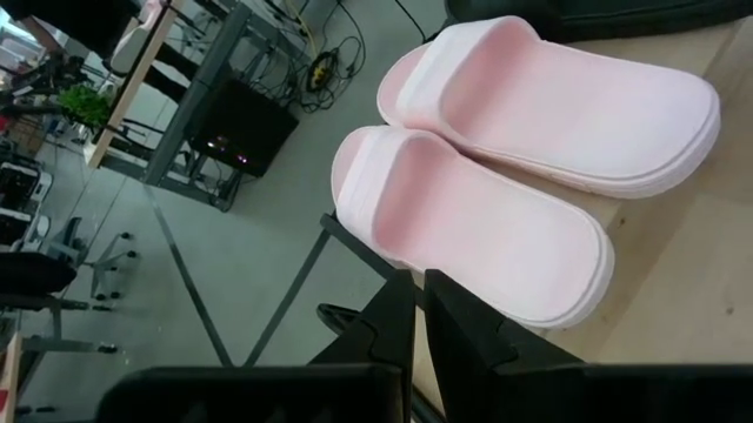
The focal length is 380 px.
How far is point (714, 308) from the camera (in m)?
0.29
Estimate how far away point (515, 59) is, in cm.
26.5
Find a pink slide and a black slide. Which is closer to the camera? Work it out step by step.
Pink slide: at (600, 121), depth ≈ 22.1 cm
Black slide: at (568, 21), depth ≈ 26.1 cm
Comparison: 22.1 < 26.1
Closer: pink slide
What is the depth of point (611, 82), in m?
0.23
